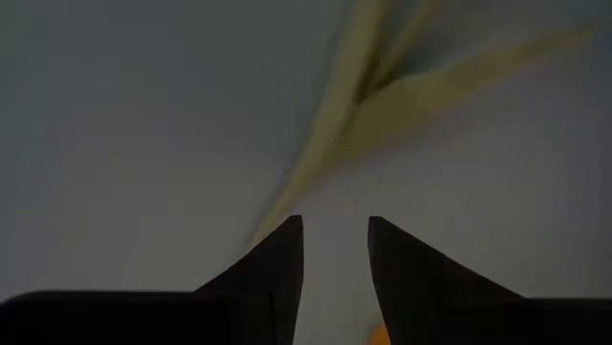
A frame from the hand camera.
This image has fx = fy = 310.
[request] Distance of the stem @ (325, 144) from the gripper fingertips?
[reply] 4.0 cm
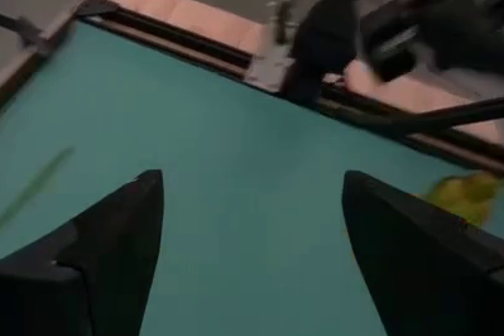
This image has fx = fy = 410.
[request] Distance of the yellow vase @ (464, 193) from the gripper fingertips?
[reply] 44.1 cm
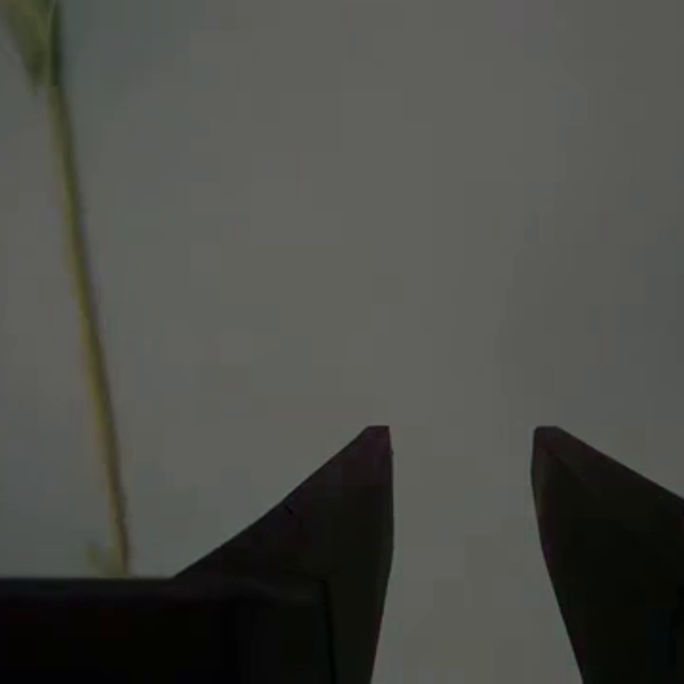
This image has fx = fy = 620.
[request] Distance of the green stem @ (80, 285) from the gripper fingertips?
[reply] 18.9 cm
